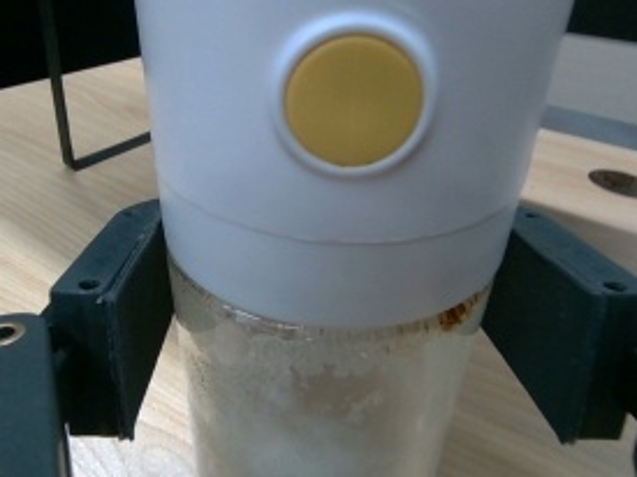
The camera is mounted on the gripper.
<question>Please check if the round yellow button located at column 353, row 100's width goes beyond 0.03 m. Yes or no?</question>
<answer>no</answer>
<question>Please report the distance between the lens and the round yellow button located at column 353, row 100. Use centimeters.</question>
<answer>5.3 cm</answer>
